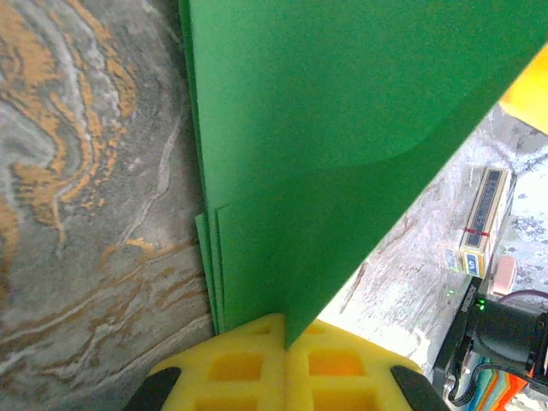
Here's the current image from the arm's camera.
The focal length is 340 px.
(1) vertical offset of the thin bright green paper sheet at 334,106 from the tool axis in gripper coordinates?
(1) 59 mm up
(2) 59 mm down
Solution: 1
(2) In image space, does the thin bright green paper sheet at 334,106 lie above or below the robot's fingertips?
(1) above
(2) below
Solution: 1
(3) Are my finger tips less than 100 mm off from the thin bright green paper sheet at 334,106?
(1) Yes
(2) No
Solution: 1
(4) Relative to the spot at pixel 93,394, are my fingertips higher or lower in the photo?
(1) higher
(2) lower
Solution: 1
